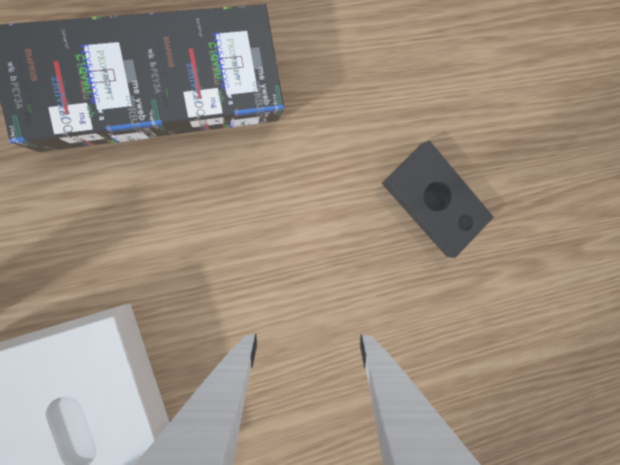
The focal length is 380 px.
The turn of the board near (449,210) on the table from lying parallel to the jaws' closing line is 46°.
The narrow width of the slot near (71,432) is 0.018 metres.
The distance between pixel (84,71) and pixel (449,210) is 0.227 metres.
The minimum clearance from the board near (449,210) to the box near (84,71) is 0.080 metres.
